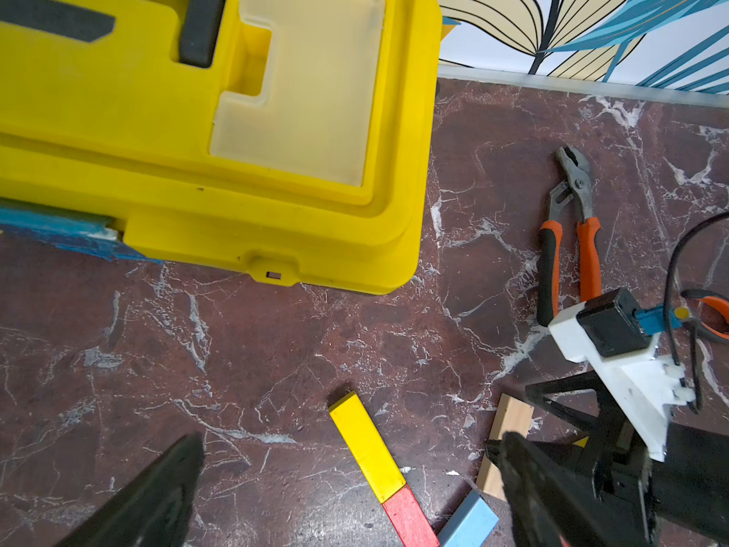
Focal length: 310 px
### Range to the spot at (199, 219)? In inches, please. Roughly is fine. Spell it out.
five inches

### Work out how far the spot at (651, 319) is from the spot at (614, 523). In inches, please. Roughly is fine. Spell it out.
eight inches

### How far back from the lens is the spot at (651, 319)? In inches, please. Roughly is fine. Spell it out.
eight inches

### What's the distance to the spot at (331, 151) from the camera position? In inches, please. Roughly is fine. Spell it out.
six inches

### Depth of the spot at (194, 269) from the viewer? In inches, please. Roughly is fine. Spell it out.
eleven inches

